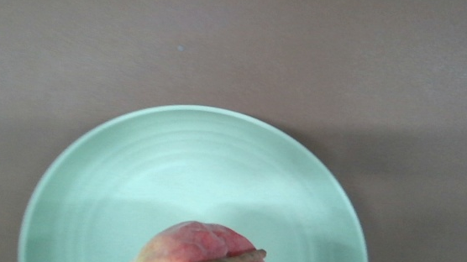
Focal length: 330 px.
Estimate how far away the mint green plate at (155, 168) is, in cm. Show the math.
Real size ≈ 20.4 cm
Edges: (25, 214), (356, 215)
Size in the image = sqrt((356 - 25)^2 + (215 - 214)^2) = 331 px
Distance = focal length * real size / size in the image = 330 * 20.4 / 331 = 20.3 cm
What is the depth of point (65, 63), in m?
0.213
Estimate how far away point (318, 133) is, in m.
0.213
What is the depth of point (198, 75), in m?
0.210
